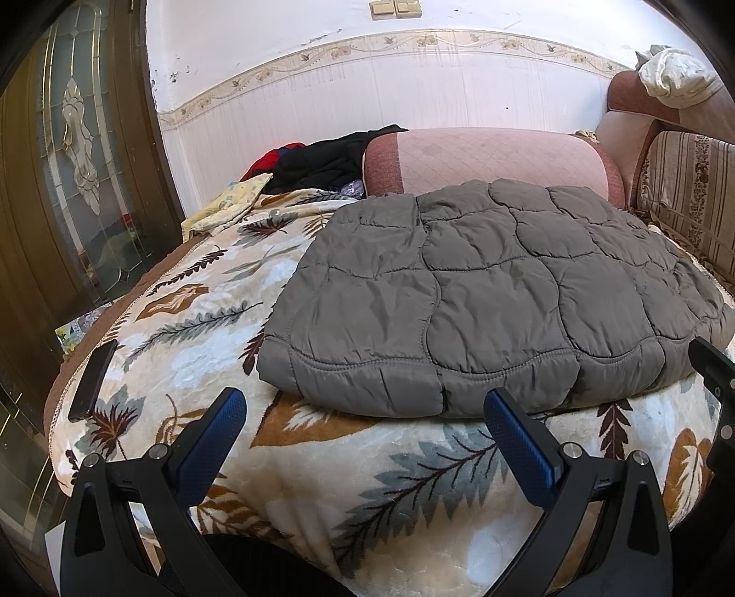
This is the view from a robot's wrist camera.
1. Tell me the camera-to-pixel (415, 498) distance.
15.5cm.
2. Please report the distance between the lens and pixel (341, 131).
85.7cm.
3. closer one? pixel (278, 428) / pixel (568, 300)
Pixel (568, 300).
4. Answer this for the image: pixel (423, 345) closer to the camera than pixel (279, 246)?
Yes.
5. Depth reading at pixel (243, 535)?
13.9cm.
